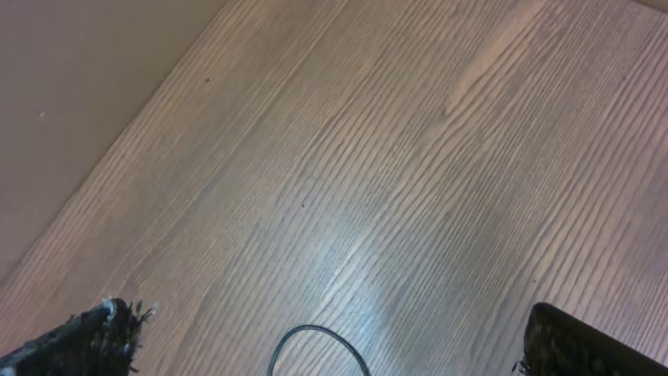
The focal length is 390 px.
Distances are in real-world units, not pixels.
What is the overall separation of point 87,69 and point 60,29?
2.35 inches

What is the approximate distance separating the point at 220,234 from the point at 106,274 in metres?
0.164

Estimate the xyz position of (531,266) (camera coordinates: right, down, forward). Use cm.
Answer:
(22.1, 8.7, 43.8)

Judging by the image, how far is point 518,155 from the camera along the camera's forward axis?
471 mm

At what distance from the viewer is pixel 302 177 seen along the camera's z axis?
0.508 metres

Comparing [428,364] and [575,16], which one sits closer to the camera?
[428,364]

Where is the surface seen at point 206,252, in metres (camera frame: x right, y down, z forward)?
(-0.162, 0.082, 0.504)

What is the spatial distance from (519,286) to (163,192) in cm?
46.1

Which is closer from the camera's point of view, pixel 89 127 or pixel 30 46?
pixel 30 46

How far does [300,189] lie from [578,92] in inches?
14.45

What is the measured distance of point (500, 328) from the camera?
42.8 centimetres

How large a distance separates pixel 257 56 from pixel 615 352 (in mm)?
568

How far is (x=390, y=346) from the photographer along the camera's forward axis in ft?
1.446

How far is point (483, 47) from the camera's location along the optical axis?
51.4 centimetres

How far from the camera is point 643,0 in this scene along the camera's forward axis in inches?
19.24

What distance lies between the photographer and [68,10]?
0.431m

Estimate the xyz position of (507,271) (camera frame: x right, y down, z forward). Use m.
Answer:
(0.194, 0.093, 0.441)

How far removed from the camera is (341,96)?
0.529 m

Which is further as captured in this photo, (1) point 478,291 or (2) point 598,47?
(2) point 598,47

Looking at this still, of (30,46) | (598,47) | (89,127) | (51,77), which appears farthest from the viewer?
(89,127)

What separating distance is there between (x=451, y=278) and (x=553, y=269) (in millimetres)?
111

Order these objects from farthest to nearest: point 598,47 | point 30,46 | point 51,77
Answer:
point 598,47, point 51,77, point 30,46

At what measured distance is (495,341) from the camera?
1.395ft
